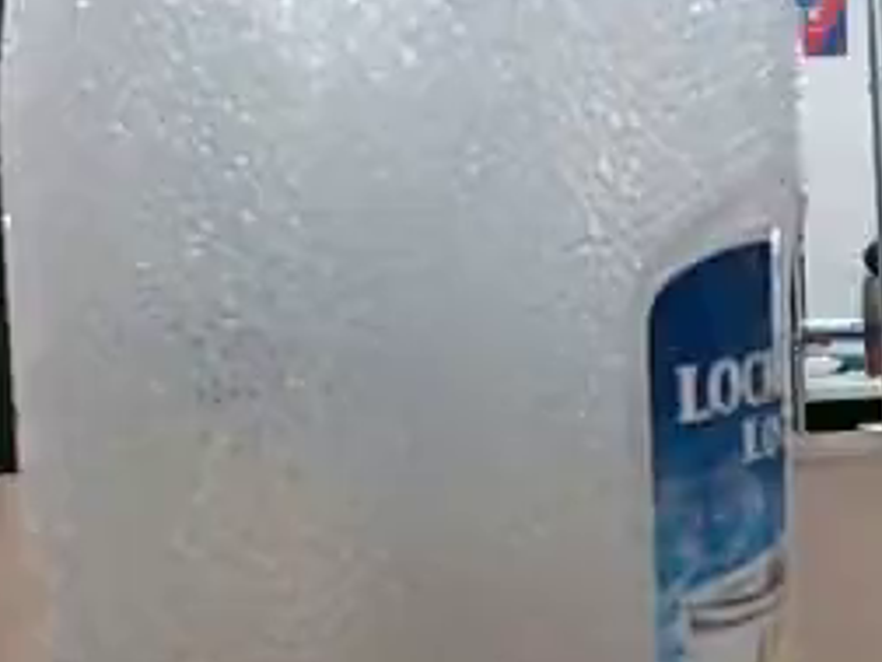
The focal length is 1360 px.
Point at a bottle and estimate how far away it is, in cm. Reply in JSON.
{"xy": [404, 68], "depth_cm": 11.9}
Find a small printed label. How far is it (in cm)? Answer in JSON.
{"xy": [715, 345], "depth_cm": 13.0}
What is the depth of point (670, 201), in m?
0.127
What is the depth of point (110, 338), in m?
0.125
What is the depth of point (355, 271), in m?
0.120
